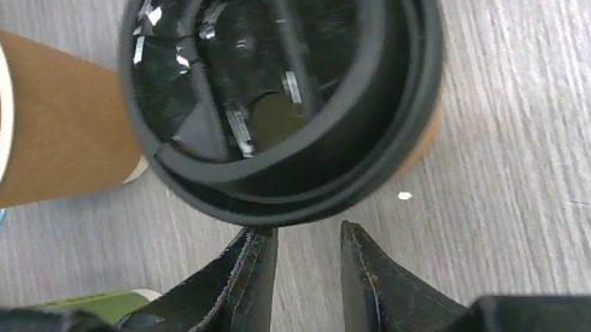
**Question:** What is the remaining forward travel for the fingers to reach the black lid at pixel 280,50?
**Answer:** 0.010 m

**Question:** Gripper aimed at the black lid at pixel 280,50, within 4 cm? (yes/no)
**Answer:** No

